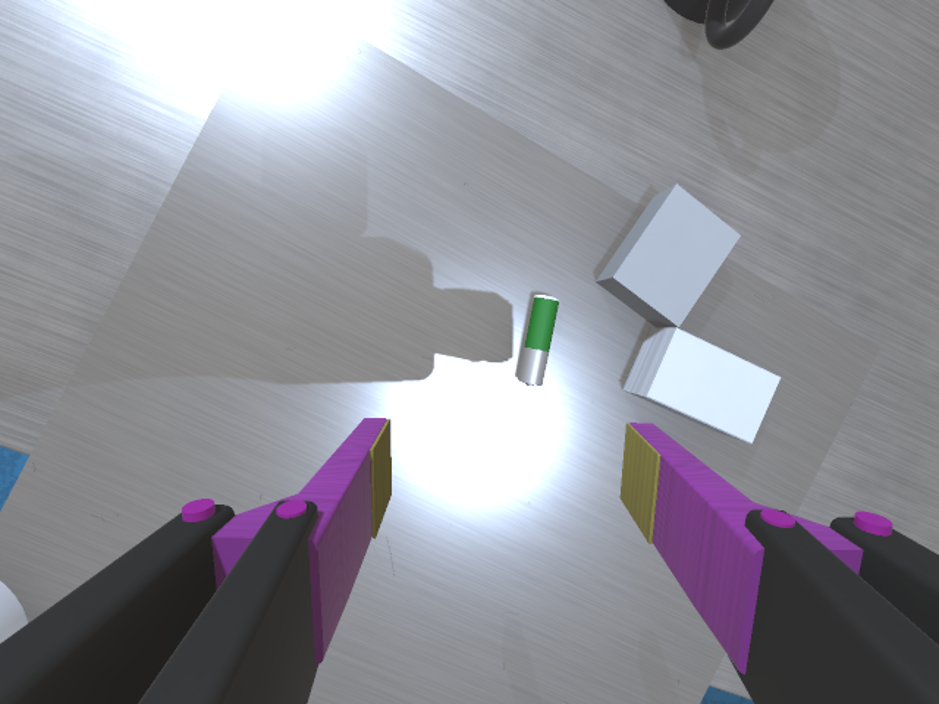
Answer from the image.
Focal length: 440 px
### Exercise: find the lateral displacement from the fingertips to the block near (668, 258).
9.6 cm right

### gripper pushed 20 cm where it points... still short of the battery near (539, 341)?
no

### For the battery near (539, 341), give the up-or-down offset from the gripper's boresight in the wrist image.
1.4 cm up

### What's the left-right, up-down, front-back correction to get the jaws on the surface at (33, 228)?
23.6 cm left; 7.3 cm up; 11.5 cm forward

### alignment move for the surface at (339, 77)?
8.2 cm left; 15.5 cm up

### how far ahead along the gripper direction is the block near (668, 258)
13.0 cm

